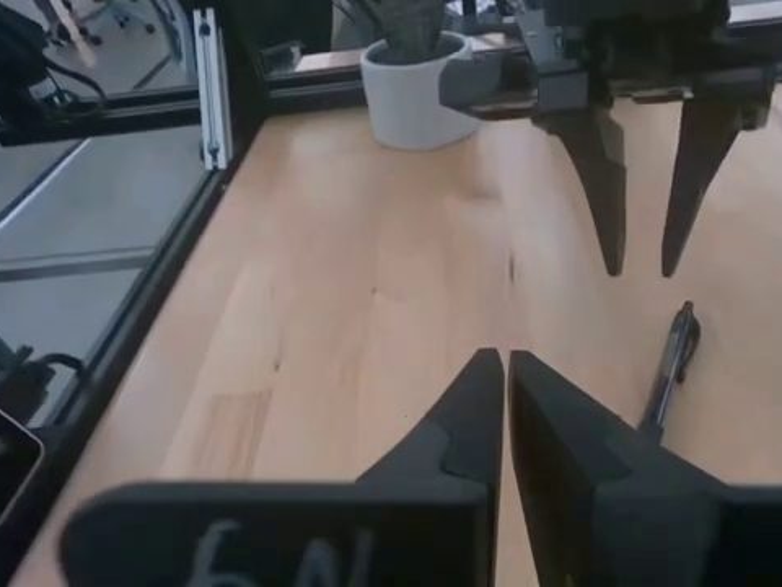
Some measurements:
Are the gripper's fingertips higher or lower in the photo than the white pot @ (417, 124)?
lower
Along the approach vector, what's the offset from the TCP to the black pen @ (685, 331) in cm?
15.9 centimetres
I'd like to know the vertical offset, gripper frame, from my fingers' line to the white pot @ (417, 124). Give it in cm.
up 3.2 centimetres
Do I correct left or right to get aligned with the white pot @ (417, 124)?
left
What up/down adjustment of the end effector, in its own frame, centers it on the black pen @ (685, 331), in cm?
down 6.2 centimetres
